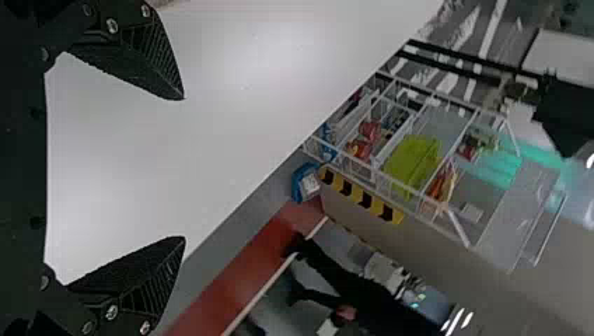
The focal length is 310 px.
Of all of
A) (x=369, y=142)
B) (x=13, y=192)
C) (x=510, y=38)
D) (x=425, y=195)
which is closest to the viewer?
(x=13, y=192)

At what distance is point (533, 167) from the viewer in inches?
72.19

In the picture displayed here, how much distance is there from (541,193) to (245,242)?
1.919 metres

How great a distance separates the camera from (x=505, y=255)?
1569 millimetres

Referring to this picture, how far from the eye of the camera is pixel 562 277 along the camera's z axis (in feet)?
5.947

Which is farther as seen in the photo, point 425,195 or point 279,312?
point 279,312

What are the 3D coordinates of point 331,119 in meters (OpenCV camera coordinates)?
(0.211, -0.335, 2.169)

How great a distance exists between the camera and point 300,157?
2.279m

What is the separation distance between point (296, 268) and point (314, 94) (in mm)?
2791

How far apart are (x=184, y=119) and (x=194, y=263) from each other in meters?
1.722

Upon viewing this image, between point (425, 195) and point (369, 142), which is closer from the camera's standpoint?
point (425, 195)

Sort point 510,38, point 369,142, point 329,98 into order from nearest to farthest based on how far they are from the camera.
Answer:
point 329,98, point 369,142, point 510,38

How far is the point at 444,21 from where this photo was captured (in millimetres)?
3301

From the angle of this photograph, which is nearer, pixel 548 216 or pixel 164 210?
pixel 164 210

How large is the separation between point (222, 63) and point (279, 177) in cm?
183.8

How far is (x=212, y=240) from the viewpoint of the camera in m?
1.951

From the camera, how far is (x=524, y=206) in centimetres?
170.1

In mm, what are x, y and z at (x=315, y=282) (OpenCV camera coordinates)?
(178, 1445, 3797)

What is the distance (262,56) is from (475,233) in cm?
216.3

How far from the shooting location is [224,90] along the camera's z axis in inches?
17.62

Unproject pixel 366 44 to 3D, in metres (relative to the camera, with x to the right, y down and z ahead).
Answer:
(0.148, -0.281, 0.694)

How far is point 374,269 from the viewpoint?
19.248 feet

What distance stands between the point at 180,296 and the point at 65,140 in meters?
1.915
